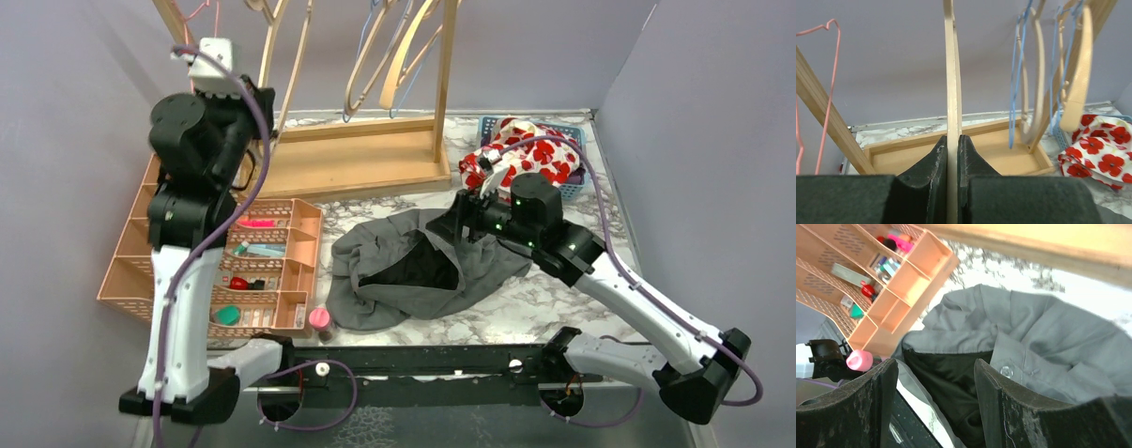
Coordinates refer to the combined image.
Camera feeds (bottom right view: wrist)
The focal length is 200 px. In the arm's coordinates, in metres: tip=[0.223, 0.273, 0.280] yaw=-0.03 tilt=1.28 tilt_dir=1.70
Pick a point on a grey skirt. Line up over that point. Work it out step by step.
Grey skirt: at (1042, 327)
Spot straight below the gripper: (1008, 393)
Offset right in the image ≈ 0.075 m
Offset up in the image ≈ 0.098 m
Image right, in the arm's axes = (cos(yaw), sin(yaw)) = (cos(-0.03), sin(-0.03)) = (1.000, -0.030)
Image up, in the arm's axes = (-sin(yaw), cos(yaw)) = (0.030, 1.000)
Move = offset right × image right + offset up × image up = 0.075 × (1.000, -0.030) + 0.098 × (0.030, 1.000) = (0.078, 0.096) m
New position = tip + move = (0.223, 0.273) + (0.078, 0.096) = (0.301, 0.369) m
Length of the move = √(0.078² + 0.096²) = 0.124 m
Lined up before the move (within 0.02 m)? 0.124 ≥ 0.02, so no
